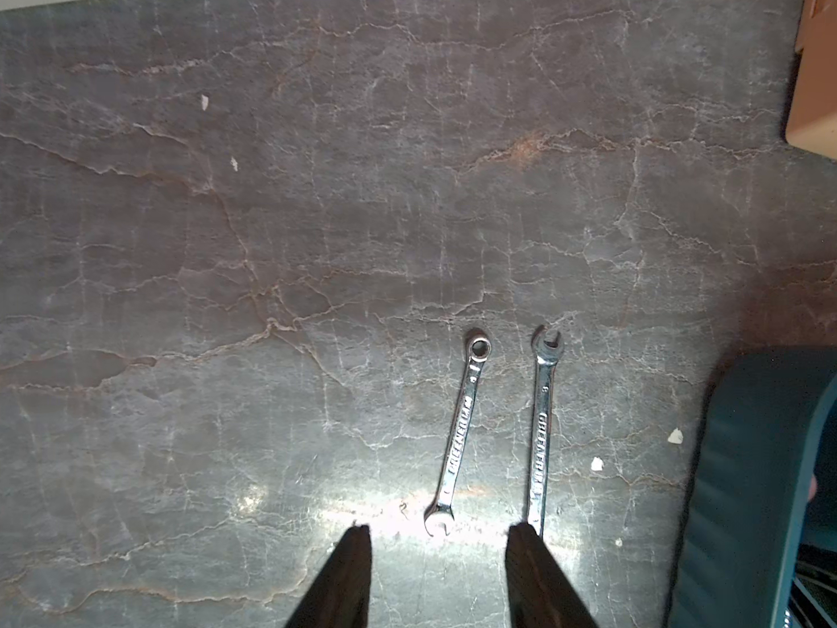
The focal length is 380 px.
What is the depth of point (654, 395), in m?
0.214
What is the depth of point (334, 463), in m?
0.193
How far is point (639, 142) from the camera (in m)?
0.209
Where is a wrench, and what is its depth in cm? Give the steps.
Position in the image: (478, 348)
Edges: (436, 536), (478, 331)
Size in the image = √((478 - 436)² + (536 - 331)²) = 209 px
Physical size ≈ 10.3 cm
Depth = focal length × physical size / size in the image = 380 × 10.3 / 209 = 18.7 cm
